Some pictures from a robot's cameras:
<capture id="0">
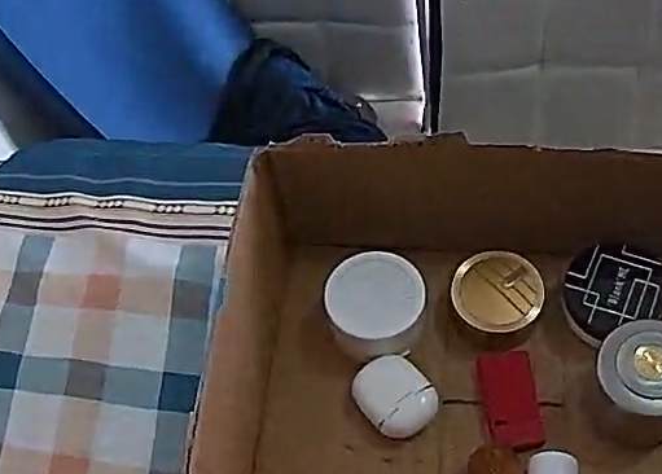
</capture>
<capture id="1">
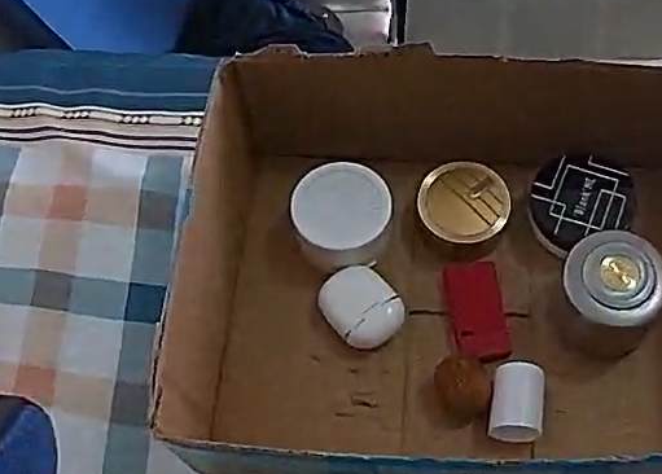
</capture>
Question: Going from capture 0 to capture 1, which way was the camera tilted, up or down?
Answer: Down.

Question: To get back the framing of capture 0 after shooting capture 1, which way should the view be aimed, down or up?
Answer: Up.

